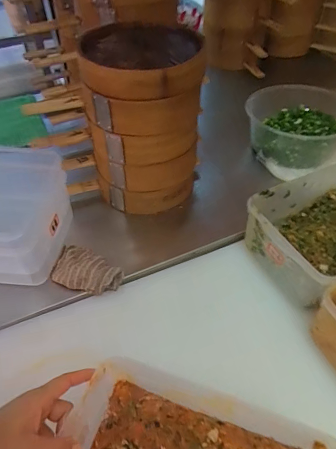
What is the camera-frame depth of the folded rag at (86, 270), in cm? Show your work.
Edge pixels: (57, 259), (118, 287)
True size across the line of sight ≈ 10.9 cm
Size in the image = √((118 - 57)² + (287 - 259)²) = 67 px
Focal length ≈ 340 px
Distance from the camera = focal length × true size / size in the image = 340 × 10.9 / 67 = 55.3 cm
